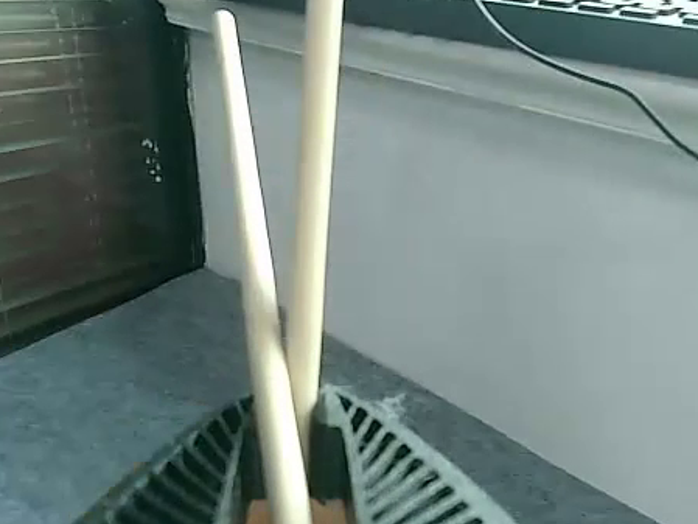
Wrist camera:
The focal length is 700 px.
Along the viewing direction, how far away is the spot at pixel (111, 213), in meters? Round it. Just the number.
0.62
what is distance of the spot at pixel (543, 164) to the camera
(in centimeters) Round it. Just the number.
40
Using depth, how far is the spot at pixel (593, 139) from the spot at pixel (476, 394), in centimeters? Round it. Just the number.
21
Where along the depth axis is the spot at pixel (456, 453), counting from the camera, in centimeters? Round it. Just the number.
48
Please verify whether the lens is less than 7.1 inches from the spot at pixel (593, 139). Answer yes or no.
No
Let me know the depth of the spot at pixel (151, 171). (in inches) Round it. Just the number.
25
